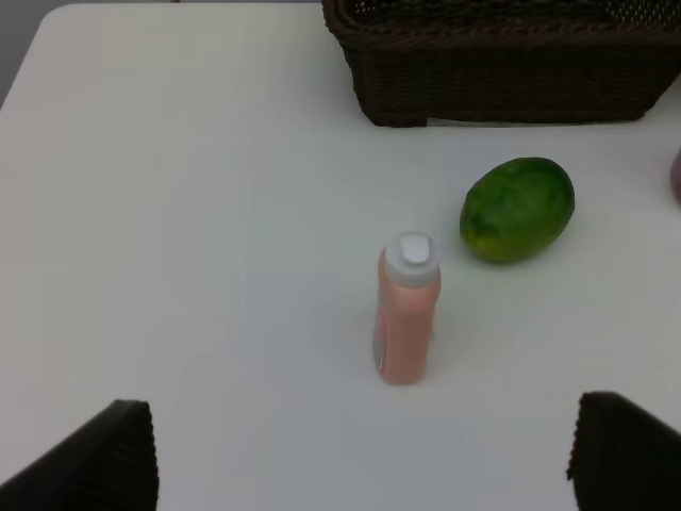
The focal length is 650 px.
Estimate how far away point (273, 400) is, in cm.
39.2
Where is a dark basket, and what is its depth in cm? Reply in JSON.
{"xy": [501, 59], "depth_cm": 47.3}
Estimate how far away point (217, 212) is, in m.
0.486
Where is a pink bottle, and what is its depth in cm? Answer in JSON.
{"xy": [407, 309], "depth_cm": 33.0}
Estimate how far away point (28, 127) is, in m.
0.544
